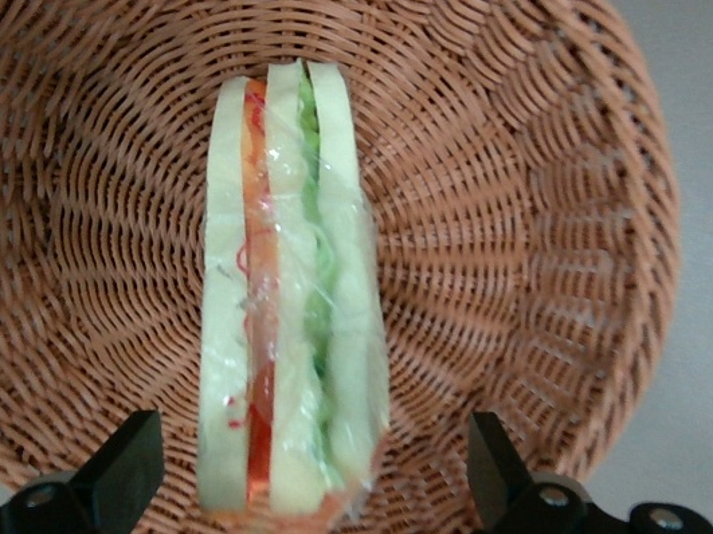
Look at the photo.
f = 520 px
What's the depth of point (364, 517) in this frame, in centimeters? 24.0 centimeters
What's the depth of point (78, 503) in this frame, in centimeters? 10.6 centimeters
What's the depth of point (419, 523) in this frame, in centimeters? 22.8 centimeters
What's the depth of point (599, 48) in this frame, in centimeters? 16.5 centimeters
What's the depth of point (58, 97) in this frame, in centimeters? 21.7 centimeters
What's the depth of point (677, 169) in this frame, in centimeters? 22.7 centimeters
